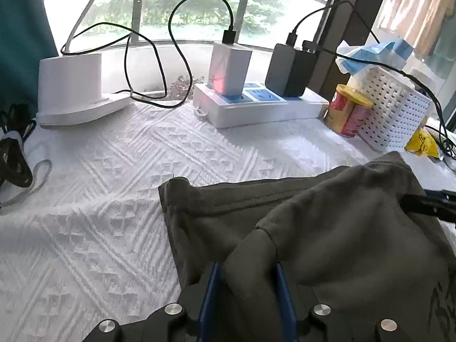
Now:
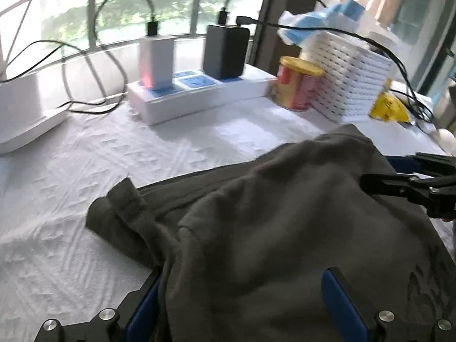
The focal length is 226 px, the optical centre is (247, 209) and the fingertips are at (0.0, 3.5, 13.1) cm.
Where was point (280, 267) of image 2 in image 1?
[338, 269]
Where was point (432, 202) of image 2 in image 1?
out of view
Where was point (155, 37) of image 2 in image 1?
[233, 46]
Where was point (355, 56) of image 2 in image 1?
[401, 94]
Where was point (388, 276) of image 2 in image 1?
[416, 287]
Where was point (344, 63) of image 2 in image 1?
[391, 98]
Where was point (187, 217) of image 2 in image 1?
[265, 220]
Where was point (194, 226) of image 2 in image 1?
[272, 229]
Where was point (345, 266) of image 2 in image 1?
[385, 274]
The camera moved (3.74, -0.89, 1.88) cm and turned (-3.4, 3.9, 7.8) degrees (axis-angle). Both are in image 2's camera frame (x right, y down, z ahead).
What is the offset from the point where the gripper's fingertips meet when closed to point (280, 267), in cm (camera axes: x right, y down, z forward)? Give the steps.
In image 1: (338, 269)
Lens distortion: too large to triangulate
Estimated depth ≈ 12.4 cm
Right of the camera = (x - centre x) × depth / focal length = (280 - 247) × 12.4 / 226 = 1.8 cm
Down from the camera = (y - centre y) × depth / focal length = (267 - 209) × 12.4 / 226 = 3.2 cm
From the fingertips = (right, down, depth) - fingertips = (1.8, 3.2, 12.4) - (0.0, 3.5, 13.1) = (1.8, -0.3, -0.7) cm
Between the fingers? yes
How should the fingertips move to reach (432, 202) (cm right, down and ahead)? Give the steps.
In image 1: out of view, so can't triangulate
Estimated depth ≈ 11.9 cm
Right of the camera ≈ 13.0 cm
Down from the camera ≈ -0.5 cm
From the fingertips = (right, down, depth) - fingertips = (13.0, -0.5, 11.9) - (0.0, 3.5, 13.1) = (13.0, -4.0, -1.2) cm
Between the fingers? no
